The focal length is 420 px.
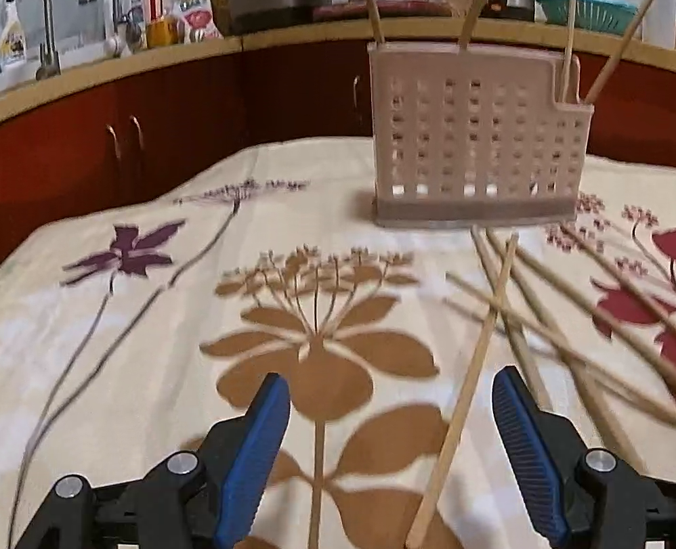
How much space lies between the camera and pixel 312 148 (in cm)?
62.8

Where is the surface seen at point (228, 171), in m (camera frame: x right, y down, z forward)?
(-0.163, -0.150, 0.586)

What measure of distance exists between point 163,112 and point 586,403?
886mm

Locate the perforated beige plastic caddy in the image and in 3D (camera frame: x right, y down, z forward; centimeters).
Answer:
(478,146), at (10.6, -9.9, 29.4)

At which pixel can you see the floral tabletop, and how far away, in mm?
(116, 363), 227 mm

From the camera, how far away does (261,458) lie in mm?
91

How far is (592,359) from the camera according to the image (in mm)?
192

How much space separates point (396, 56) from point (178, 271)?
0.750 feet

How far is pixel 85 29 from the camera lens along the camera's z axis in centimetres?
105.0

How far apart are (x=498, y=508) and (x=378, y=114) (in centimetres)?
26.6

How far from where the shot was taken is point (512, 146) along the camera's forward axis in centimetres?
29.2

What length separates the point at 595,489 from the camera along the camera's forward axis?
6.1 centimetres

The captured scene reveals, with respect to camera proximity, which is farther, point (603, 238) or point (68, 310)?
point (603, 238)

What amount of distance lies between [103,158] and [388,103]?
0.634 metres

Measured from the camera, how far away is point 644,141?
0.596m

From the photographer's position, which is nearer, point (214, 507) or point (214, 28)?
point (214, 507)

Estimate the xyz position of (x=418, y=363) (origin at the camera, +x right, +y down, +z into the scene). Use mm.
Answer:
(42, 46, 210)

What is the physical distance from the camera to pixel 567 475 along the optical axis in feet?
0.220

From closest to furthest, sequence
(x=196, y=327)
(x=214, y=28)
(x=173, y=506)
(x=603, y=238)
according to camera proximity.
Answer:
(x=173, y=506), (x=196, y=327), (x=603, y=238), (x=214, y=28)
